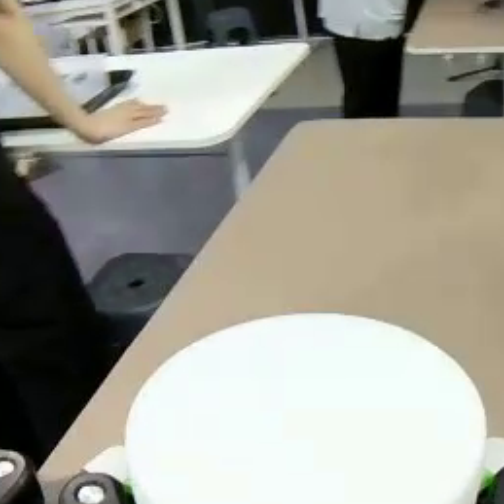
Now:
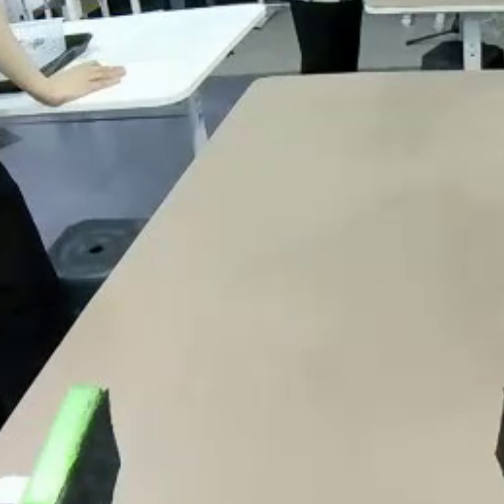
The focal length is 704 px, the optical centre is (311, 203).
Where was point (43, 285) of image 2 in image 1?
[82, 318]
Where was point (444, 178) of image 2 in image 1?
[486, 231]
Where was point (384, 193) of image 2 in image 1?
[425, 246]
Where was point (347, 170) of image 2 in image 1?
[389, 221]
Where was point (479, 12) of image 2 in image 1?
out of view
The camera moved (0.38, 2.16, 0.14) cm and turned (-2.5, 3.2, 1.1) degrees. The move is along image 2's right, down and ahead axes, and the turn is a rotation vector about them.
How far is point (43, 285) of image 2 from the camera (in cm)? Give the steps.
Match in image 1: (82, 318)
Lens distortion: too large to triangulate
Estimated depth ≈ 131.1 cm
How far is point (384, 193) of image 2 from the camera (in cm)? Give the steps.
Match in image 1: (425, 246)
Lens distortion: small
Without the rotation = (425, 246) rotated by (2.5, -3.2, -1.1) degrees = (385, 213)
Shift in y = 213 − 193 = 20 px
Pixels from centre = 213 − 203 = 10 px
Depth = (focal length × move down − pixels from centre × move ahead) / shift = (704 × 2.16 − 10 × 0.14) / 20 = (1520.64 − 1.4) / 20 = 1519.24 / 20 = 76.0 cm
